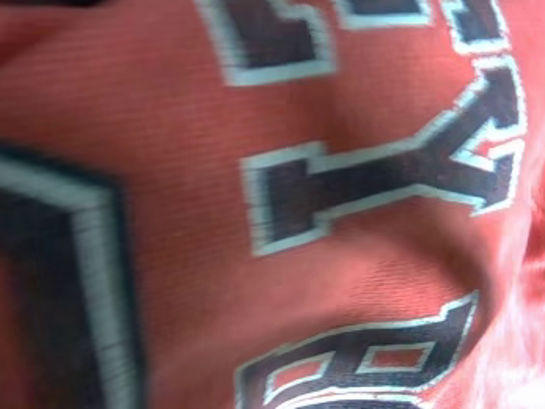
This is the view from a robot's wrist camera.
Q1. I'm the arm. In my wrist camera, how far is the red fabric at column 93, row 85 above or below where I'm pointing? Answer in inches. Digits only. Count down as positive.
A1. -2.4

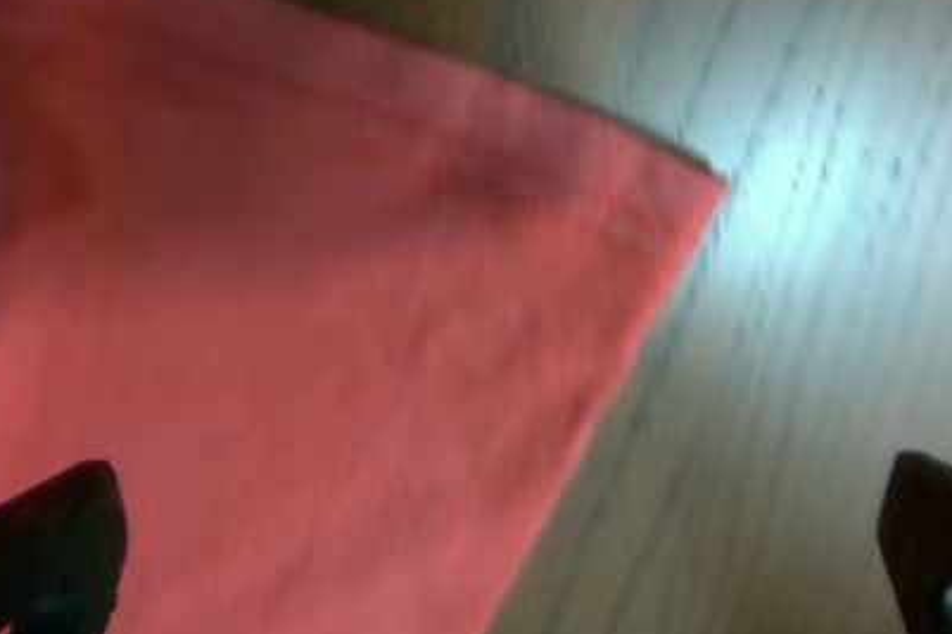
Q2. I'm the arm. In my wrist camera, how far is the red fabric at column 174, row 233 above or below where I'm pointing? Answer in inches. Digits only. Positive means down.
A2. -0.6

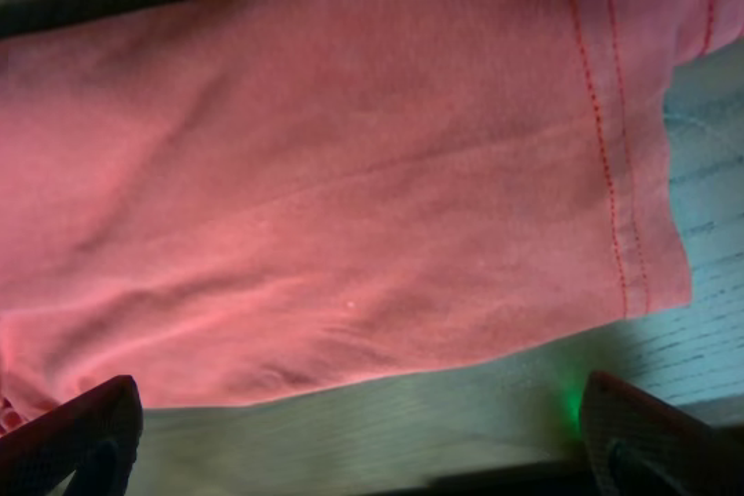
Q3. I'm the arm. In my wrist camera, how far is the red fabric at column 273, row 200 above or below where I'm pointing? Answer in inches. Digits only. Use signs: + is down.
A3. -1.0

